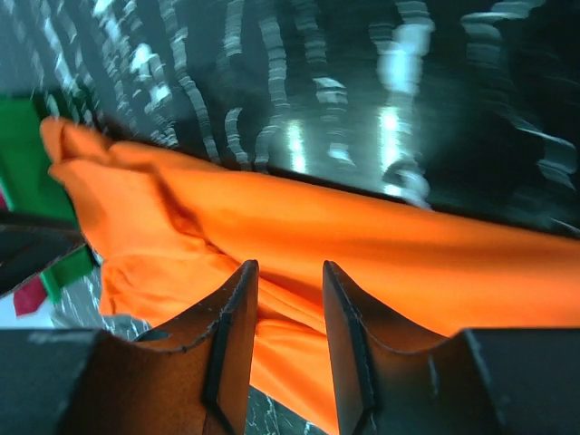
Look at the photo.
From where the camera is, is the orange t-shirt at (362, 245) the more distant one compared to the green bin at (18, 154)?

no

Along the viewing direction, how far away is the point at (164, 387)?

5.1 centimeters

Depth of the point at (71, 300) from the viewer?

61.0 centimeters

